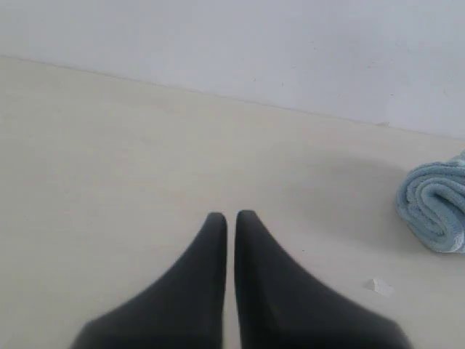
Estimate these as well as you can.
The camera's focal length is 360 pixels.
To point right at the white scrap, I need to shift 14.3 centimeters right and 16.7 centimeters down.
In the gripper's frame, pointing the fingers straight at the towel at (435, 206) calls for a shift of 21.2 centimeters right and 10.8 centimeters down.
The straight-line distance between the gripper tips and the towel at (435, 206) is 33.4 centimeters.
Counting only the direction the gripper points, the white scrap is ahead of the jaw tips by 18.4 centimeters.
